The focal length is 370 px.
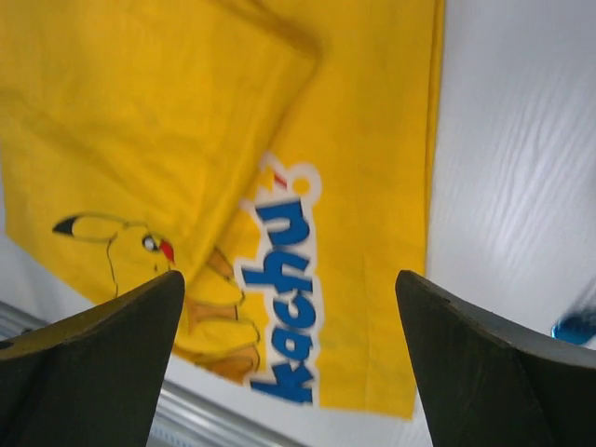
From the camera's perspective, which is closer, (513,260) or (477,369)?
(477,369)

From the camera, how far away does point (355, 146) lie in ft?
0.824

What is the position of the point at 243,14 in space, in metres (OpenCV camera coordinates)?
(-0.036, -0.140, 0.239)

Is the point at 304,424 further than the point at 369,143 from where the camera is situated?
Yes

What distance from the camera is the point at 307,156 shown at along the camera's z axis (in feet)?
0.879

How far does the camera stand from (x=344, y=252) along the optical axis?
0.967 ft

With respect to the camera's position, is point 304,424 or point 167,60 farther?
point 304,424

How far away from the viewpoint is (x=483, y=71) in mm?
206

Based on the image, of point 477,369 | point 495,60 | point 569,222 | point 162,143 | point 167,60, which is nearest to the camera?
point 477,369

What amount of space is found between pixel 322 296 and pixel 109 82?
0.846 ft

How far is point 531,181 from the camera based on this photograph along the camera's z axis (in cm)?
22.3

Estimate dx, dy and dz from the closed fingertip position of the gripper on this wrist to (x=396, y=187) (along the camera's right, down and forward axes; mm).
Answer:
(72, -47, 105)

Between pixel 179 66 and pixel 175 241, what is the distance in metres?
0.164

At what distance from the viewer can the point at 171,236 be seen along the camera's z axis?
14.13 inches

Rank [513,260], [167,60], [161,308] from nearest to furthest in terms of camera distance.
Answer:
[161,308] < [513,260] < [167,60]

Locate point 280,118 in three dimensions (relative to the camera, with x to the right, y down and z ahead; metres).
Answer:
(-0.012, -0.077, 0.262)

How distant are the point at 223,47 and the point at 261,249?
0.163m

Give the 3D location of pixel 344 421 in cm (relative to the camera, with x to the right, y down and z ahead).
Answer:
(5.1, 21.4, 39.8)

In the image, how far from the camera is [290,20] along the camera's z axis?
230mm

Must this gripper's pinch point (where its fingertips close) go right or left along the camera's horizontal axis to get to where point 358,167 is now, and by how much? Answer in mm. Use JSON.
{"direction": "right", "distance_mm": 46}

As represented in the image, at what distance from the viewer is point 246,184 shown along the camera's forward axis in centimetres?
29.9

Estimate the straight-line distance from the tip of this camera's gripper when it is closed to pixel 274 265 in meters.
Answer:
0.181

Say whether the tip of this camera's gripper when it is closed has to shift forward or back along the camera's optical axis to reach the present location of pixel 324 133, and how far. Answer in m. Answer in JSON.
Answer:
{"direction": "forward", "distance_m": 0.106}

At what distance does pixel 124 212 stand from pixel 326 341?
0.790 feet

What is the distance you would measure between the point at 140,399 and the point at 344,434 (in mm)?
368

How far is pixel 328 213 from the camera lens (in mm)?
283

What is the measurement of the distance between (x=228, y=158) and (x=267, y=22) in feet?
0.341
